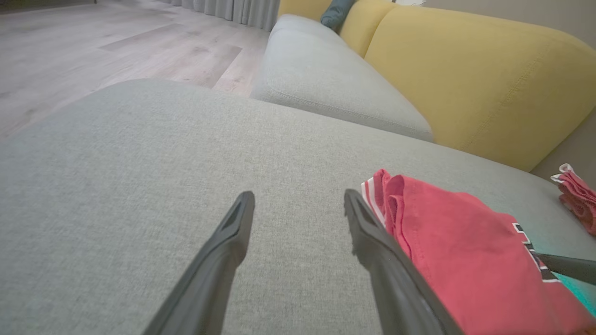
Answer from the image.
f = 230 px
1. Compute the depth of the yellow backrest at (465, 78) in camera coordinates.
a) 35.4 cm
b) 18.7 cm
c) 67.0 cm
c)
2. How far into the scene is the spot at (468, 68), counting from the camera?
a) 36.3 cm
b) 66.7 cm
b)
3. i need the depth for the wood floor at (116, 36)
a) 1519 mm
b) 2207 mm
a)
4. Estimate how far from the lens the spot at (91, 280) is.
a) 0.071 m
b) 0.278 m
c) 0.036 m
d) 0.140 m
d)
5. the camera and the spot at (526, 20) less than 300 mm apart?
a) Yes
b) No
b)
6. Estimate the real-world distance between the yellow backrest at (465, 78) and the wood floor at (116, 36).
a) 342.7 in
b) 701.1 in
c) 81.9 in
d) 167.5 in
c)
